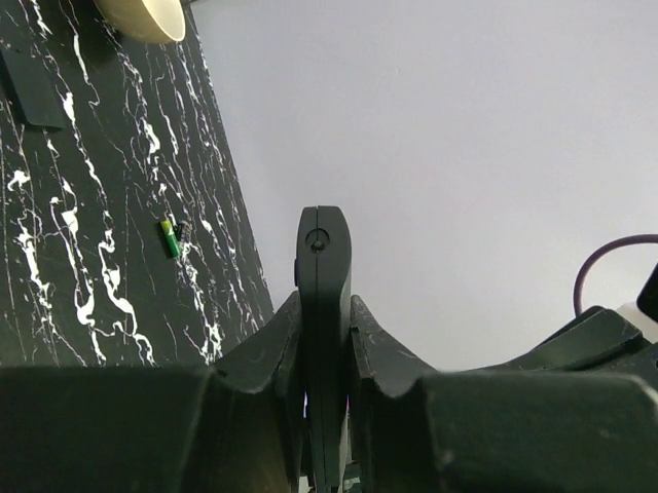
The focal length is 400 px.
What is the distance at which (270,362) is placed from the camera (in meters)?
0.085

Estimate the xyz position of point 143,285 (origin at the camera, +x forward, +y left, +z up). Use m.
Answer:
(0.397, 0.186, -0.035)

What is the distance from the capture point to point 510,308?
77.4 cm

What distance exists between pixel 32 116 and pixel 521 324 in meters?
0.802

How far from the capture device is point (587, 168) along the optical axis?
0.720 metres

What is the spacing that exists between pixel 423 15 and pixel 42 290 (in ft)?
2.423

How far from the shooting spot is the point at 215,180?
63.4 centimetres

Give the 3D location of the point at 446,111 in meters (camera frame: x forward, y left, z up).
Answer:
(0.742, -0.216, 0.258)

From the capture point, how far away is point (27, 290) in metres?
0.272

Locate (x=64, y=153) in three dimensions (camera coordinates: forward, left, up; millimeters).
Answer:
(334, 225, 82)

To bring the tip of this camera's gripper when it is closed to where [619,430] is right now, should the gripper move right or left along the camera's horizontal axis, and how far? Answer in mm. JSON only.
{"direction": "right", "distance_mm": 25}

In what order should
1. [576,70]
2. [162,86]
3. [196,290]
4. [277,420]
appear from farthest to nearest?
[576,70] > [162,86] > [196,290] > [277,420]

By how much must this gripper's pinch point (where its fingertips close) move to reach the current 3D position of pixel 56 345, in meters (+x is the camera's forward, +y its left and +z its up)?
(0.135, 0.195, -0.049)

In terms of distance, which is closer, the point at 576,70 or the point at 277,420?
the point at 277,420

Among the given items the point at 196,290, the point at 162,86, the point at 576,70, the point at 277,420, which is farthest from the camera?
the point at 576,70

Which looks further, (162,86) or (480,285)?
(480,285)

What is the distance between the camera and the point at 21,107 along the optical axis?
0.980 feet

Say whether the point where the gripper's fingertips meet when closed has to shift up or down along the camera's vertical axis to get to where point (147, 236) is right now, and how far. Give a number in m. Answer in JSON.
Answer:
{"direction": "up", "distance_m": 0.034}

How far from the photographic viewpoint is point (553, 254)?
749 millimetres

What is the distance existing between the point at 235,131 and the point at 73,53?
1.375 ft

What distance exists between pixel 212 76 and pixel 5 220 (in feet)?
1.973

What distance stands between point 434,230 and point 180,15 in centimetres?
54.1

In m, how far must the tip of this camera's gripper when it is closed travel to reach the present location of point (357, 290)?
0.665

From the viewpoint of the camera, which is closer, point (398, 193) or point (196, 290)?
point (196, 290)

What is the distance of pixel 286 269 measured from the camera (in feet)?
2.684

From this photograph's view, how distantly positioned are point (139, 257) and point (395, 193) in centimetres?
50.4

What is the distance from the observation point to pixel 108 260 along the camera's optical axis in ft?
1.169
